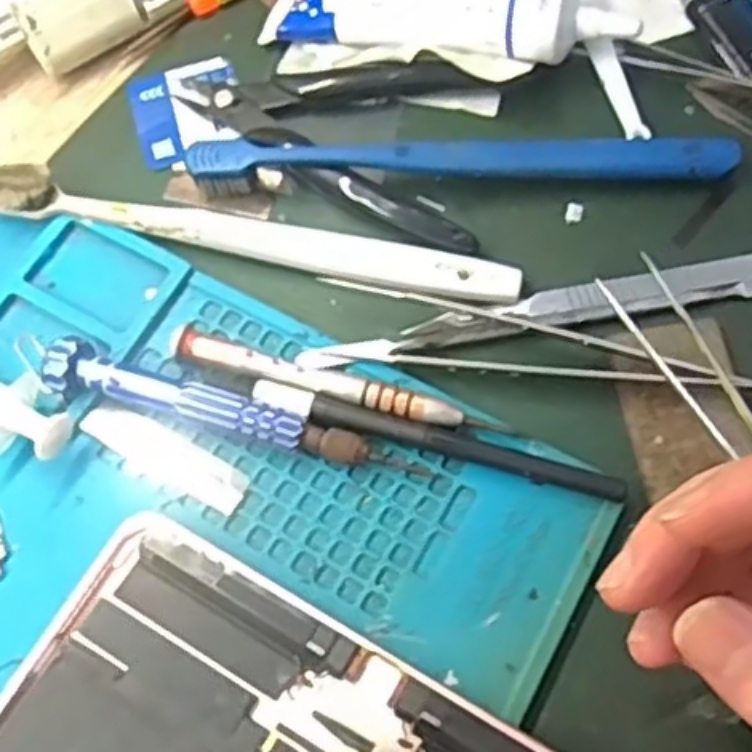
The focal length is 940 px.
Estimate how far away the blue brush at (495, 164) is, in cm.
32.2
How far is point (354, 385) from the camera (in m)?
0.288
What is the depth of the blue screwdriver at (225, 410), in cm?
28.5
